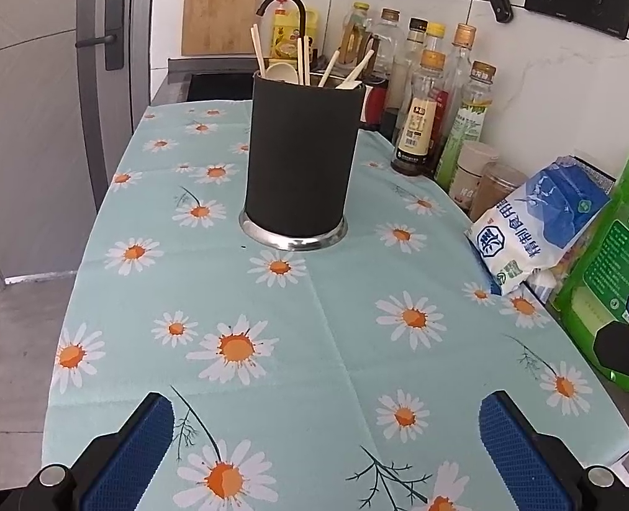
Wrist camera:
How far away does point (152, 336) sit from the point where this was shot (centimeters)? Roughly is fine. 28 centimeters or so.
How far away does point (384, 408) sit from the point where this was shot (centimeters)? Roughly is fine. 25 centimeters or so.
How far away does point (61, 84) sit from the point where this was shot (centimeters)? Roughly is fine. 105 centimeters or so.
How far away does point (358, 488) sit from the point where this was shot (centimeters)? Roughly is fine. 20 centimeters or so.
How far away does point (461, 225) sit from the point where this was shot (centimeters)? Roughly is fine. 48 centimeters or so.
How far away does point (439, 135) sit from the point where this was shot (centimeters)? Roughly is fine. 56 centimeters or so.
